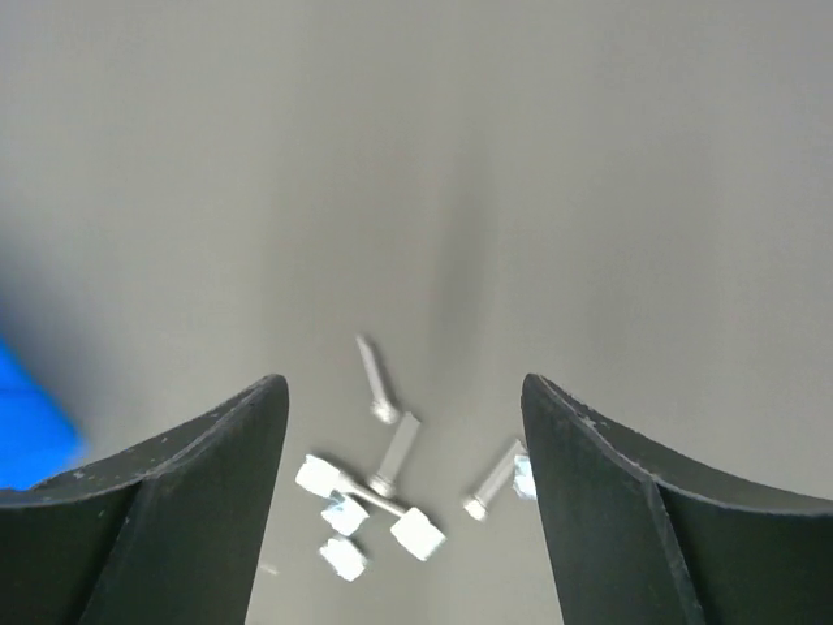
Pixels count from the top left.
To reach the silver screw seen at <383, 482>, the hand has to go left.
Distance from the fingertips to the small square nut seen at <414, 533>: eighteen centimetres.
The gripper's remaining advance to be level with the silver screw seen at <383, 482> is four centimetres.
